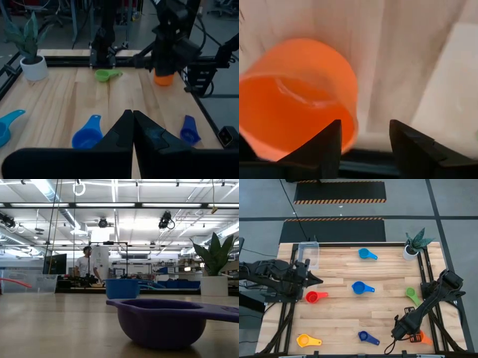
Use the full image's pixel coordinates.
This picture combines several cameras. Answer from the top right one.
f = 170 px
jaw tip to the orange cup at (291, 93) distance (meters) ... 0.082
